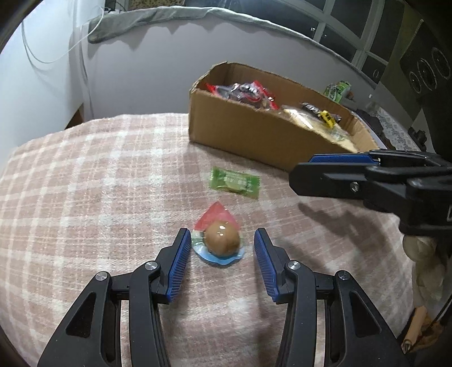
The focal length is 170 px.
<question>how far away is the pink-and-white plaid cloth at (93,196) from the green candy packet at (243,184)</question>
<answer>around 0.144m</answer>
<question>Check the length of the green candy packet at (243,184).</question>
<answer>around 0.047m</answer>
